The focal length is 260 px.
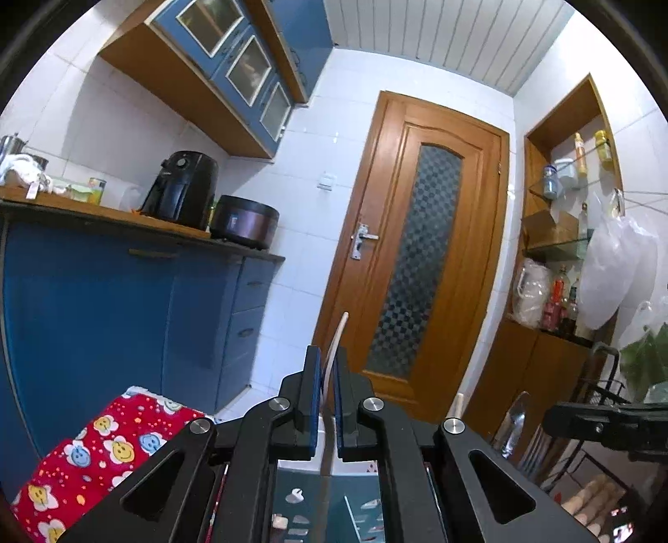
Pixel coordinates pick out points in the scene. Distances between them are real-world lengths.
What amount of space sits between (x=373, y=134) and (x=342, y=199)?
1.440 feet

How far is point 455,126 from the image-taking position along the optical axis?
1.190 m

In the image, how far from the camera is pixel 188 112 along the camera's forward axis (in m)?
0.838

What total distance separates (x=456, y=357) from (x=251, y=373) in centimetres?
117.0

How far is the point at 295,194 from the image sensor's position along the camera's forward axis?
1.349m

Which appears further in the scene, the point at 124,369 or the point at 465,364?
the point at 465,364

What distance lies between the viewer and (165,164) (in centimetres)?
72.5

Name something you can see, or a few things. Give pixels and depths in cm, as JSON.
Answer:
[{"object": "blue-grey organiser", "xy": [309, 501], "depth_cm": 11.3}]

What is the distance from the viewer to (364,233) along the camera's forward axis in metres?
1.276

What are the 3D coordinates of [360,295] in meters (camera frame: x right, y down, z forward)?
(0.160, 0.051, 1.301)

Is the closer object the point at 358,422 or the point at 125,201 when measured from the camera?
the point at 358,422

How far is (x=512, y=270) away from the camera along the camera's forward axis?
111.0 centimetres

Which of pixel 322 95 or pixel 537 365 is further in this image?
pixel 322 95

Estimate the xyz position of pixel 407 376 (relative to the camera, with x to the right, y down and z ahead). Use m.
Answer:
(0.429, 0.489, 1.294)

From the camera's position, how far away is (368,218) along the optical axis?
4.200ft

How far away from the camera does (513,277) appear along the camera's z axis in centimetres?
107.9

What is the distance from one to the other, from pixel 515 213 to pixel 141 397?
1.688m

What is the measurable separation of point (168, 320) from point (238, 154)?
3.781 feet
